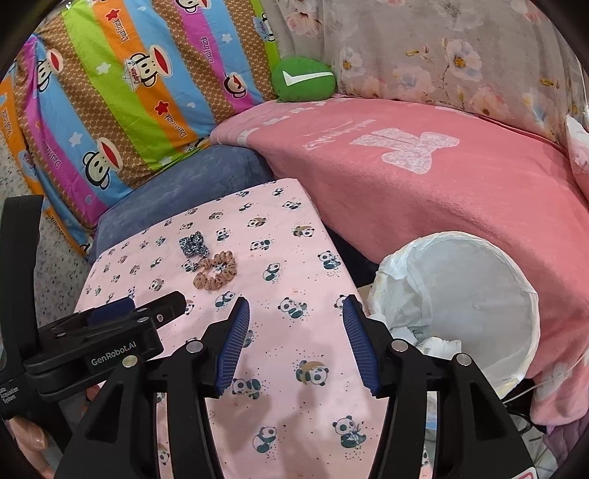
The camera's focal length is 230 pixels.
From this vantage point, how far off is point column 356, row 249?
Approximately 569 mm.
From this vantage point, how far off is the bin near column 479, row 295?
Approximately 291 mm.
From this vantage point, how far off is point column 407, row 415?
Approximately 45 mm.
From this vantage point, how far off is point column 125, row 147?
Approximately 706 mm.
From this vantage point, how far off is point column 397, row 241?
Approximately 432 mm.
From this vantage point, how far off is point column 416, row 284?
Approximately 327 mm.
